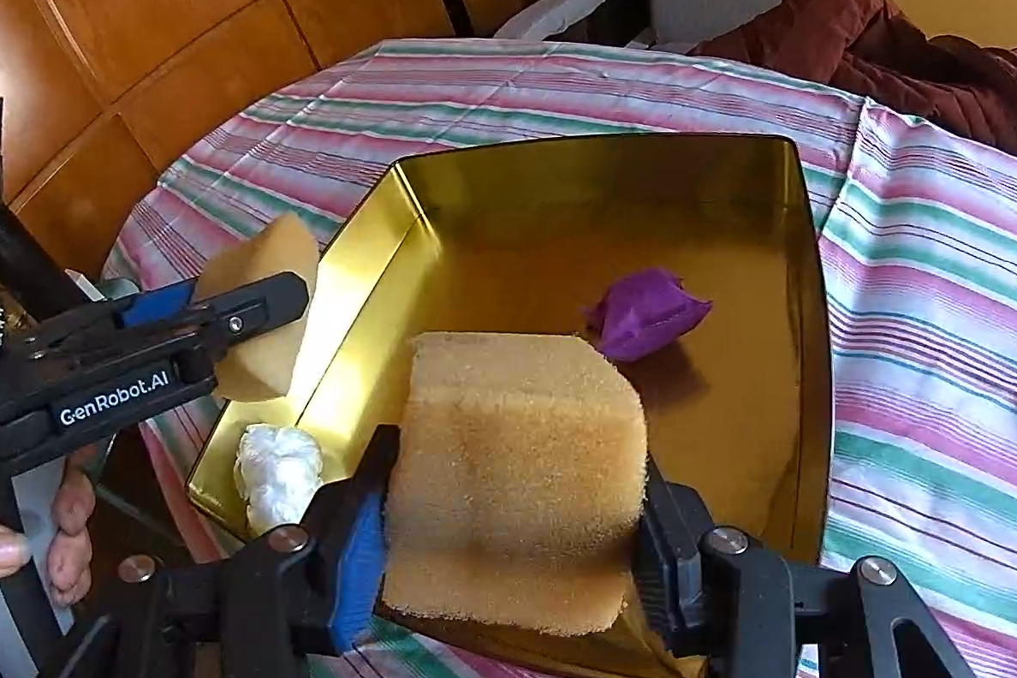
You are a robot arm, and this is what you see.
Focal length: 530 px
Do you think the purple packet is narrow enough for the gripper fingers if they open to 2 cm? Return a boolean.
False

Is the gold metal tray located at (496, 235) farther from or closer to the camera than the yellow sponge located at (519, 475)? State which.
Farther

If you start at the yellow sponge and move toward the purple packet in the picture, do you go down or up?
Up

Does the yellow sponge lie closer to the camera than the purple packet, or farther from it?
Closer

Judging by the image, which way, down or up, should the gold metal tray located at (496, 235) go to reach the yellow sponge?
Down

